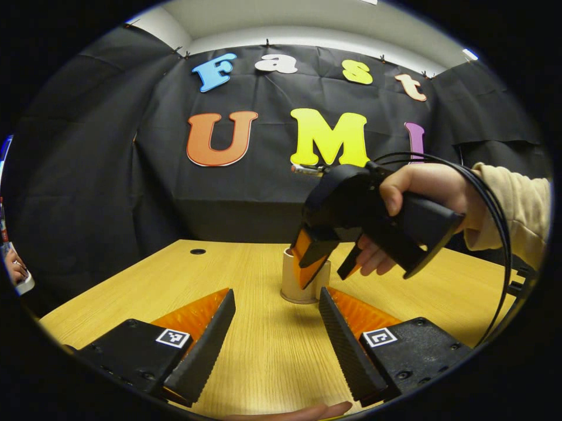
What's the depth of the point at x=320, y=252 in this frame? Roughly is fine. 22 centimeters.
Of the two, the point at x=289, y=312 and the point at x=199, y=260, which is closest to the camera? The point at x=289, y=312.
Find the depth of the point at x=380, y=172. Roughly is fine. 18 centimeters.
